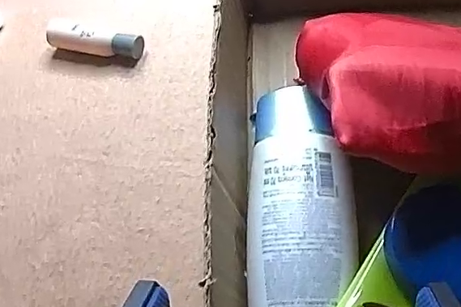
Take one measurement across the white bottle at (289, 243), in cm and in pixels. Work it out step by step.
Actual span ≈ 4.6 cm
Opposite edges: (246, 243), (357, 243)
Span in the image = 357 - 246 = 111 px
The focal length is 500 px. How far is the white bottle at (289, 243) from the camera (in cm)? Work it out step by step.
Depth = focal length * actual span / span in the image = 500 * 4.6 / 111 = 20.7 cm
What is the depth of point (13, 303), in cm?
23.0
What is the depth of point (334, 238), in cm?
20.4
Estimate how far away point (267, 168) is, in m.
0.223
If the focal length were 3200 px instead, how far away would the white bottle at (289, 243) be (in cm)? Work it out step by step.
Depth = focal length * actual span / span in the image = 3200 * 4.6 / 111 = 132.6 cm
